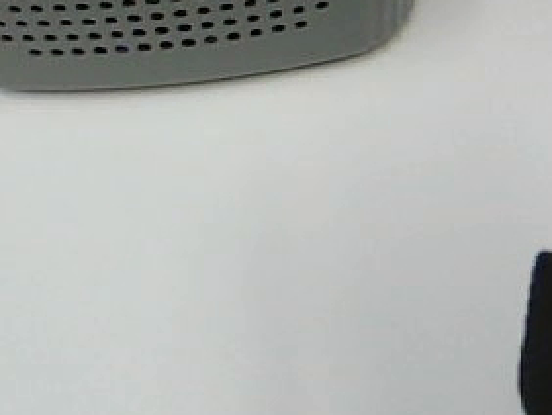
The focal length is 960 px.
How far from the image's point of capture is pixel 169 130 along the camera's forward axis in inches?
17.75

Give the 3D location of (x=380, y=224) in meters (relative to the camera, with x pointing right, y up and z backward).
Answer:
(0.044, -0.007, -0.414)

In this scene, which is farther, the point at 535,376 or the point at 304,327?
the point at 304,327

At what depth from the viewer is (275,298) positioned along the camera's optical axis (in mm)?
401

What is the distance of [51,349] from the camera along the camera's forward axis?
400mm

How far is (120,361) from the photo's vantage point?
394 millimetres

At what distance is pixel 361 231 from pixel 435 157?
0.05 meters

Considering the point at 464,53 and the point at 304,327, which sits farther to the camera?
the point at 464,53

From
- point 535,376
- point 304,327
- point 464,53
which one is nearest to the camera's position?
point 535,376

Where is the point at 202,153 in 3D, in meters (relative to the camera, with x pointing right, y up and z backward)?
(-0.034, 0.024, -0.442)

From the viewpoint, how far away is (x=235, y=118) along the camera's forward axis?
450mm

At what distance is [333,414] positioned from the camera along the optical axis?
1.231 ft

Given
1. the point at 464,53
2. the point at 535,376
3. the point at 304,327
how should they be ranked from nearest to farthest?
1. the point at 535,376
2. the point at 304,327
3. the point at 464,53

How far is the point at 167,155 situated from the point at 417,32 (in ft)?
0.45

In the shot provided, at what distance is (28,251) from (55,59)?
0.09 meters

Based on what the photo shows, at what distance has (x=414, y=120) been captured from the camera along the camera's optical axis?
439mm

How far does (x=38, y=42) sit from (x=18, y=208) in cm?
7.6

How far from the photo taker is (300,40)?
1.436 ft

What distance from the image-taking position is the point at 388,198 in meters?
0.42

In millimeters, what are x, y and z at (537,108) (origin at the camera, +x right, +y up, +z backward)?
(116, 44, -436)

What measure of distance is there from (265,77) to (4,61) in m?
0.12

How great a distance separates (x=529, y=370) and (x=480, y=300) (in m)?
0.27
